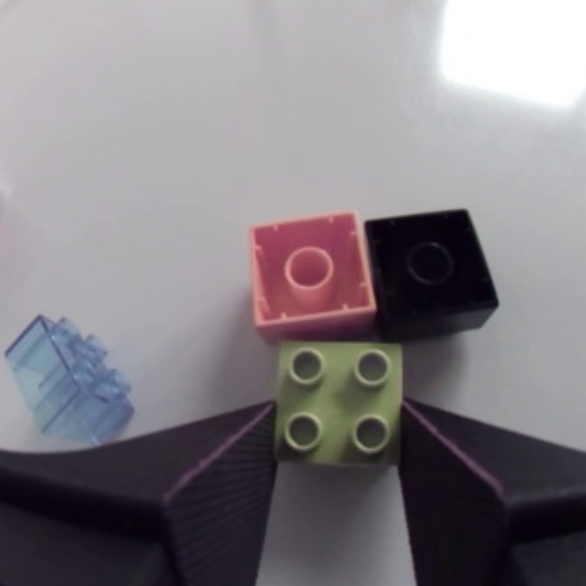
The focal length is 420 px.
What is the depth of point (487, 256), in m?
0.136
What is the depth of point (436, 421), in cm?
8.0
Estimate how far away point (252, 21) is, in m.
0.202
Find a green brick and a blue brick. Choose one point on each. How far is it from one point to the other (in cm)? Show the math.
Green brick: at (338, 401), depth: about 10.2 cm
Blue brick: at (68, 377), depth: about 9.5 cm
Offset in the image plane: about 7.3 cm
Depth offset = 10.2 - 9.5 = 0.7 cm
Straight-line distance = sqrt(offset in the image plane^2 + depth offset^2) = sqrt(7.3^2 + 0.7^2) = 7.3 cm
